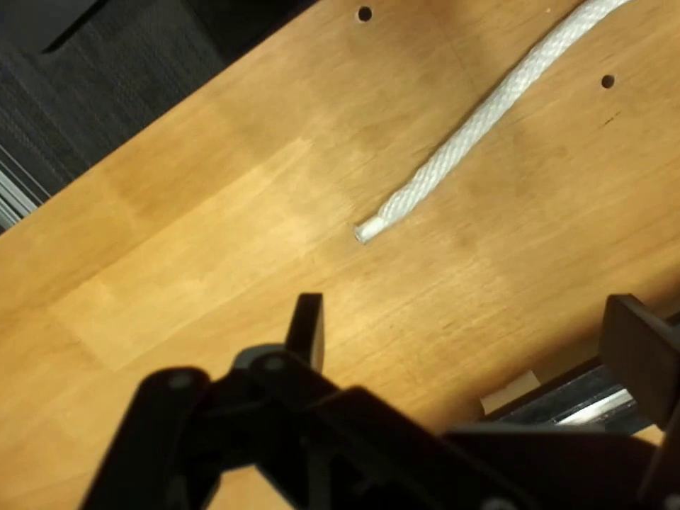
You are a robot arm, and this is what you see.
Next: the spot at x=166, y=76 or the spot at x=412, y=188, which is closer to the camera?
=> spot at x=412, y=188
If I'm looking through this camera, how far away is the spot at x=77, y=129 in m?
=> 1.183
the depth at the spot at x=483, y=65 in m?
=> 0.359
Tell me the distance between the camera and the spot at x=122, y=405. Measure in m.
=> 0.483
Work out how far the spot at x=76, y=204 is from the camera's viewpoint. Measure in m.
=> 0.422
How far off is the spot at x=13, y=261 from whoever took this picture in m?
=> 0.444
